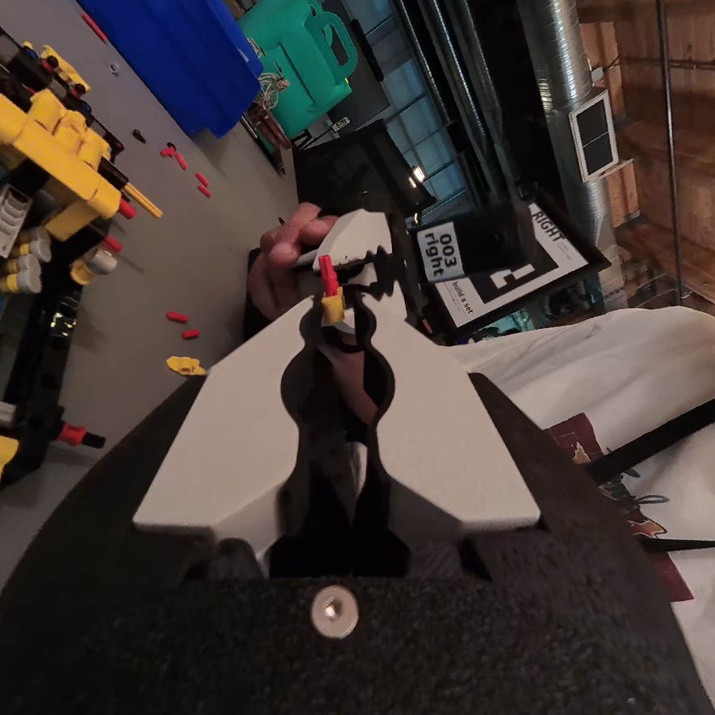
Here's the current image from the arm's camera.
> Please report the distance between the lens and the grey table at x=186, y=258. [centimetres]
Approximately 29.8 centimetres.
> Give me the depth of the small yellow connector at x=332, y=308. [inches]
About 5.4 inches.
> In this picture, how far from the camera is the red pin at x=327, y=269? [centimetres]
Depth: 14.1 centimetres.
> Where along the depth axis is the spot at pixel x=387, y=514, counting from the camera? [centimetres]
Around 7.6 centimetres.
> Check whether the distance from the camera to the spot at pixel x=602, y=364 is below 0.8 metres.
Yes
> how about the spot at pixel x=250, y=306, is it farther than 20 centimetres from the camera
Yes
